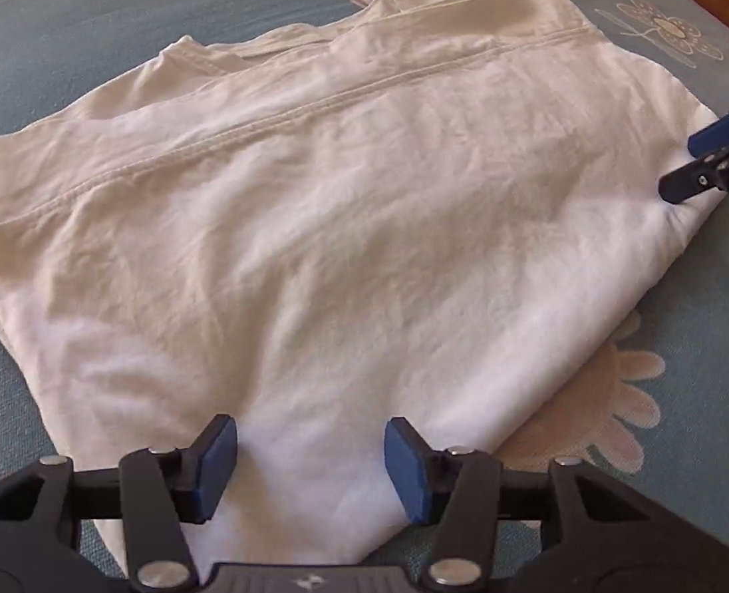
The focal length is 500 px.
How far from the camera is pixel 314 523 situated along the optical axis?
144 millimetres

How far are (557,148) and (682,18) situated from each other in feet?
1.85

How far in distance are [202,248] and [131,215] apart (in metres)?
0.04

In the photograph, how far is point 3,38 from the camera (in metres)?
0.28

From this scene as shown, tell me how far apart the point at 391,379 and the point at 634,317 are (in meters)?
0.13

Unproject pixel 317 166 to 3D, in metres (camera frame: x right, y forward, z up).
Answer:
(-0.021, 0.228, 0.062)

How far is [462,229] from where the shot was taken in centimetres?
22.0

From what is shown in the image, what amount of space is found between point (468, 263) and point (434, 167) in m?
0.06

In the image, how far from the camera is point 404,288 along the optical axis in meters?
0.20

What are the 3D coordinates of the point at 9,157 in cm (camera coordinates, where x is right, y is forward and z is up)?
(-17.4, 19.3, 7.2)

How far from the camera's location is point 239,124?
23.4 centimetres

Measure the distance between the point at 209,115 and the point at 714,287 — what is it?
0.979 feet

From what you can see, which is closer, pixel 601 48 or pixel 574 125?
pixel 574 125

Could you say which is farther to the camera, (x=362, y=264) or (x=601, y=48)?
(x=601, y=48)

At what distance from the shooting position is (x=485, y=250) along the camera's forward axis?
0.22 m

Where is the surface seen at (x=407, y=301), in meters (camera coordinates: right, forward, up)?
(0.017, 0.197, -0.002)

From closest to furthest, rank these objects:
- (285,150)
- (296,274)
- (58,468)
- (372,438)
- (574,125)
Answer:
(58,468)
(372,438)
(296,274)
(285,150)
(574,125)

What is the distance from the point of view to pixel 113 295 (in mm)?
170

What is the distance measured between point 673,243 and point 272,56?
0.27 m

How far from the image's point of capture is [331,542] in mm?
142

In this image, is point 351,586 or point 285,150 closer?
point 351,586

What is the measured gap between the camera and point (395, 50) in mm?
287

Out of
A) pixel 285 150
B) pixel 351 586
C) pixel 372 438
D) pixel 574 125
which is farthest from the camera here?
pixel 574 125
